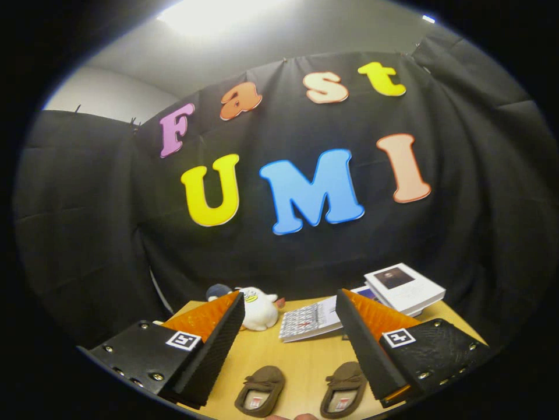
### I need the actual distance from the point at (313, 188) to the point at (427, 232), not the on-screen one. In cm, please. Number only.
50.3

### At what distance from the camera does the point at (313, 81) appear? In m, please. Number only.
0.684

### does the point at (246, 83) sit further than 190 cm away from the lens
no

